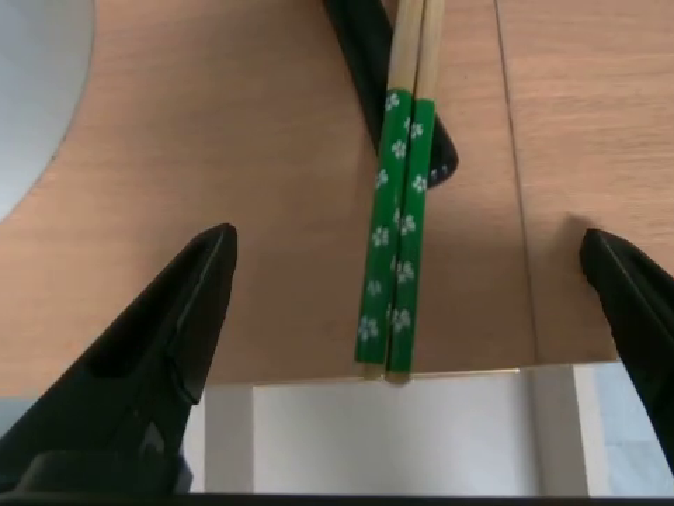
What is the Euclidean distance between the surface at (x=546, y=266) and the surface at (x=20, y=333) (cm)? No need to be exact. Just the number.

17

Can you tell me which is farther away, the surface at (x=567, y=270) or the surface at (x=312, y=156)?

surface at (x=312, y=156)

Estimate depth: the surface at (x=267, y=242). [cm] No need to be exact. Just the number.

15

